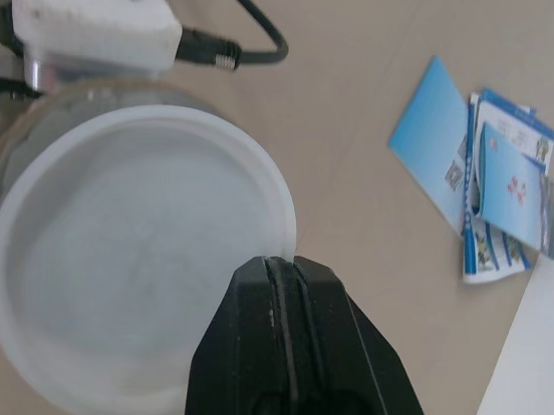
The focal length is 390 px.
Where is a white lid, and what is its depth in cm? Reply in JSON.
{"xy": [122, 234], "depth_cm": 9.6}
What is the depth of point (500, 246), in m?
0.45
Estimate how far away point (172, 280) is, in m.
0.10
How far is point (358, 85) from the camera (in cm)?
31.7
